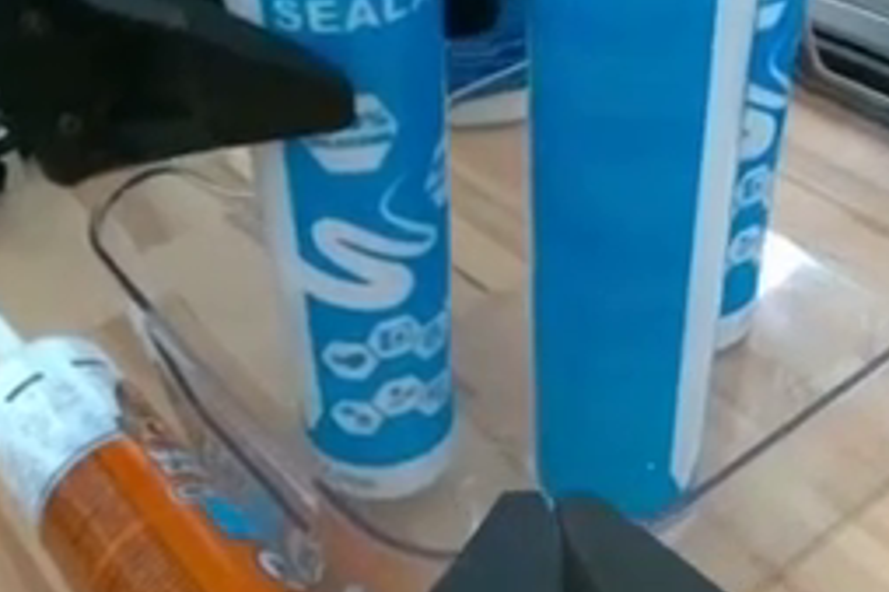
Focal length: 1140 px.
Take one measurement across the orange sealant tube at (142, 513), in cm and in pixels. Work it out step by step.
Physical size ≈ 4.6 cm
Endpoints: (65, 574), (197, 470)
Size in the image = sqrt((197 - 65)^2 + (574 - 470)^2) = 168 px
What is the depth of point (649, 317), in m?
0.266
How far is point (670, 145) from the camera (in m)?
0.234
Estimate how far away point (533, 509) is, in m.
0.101
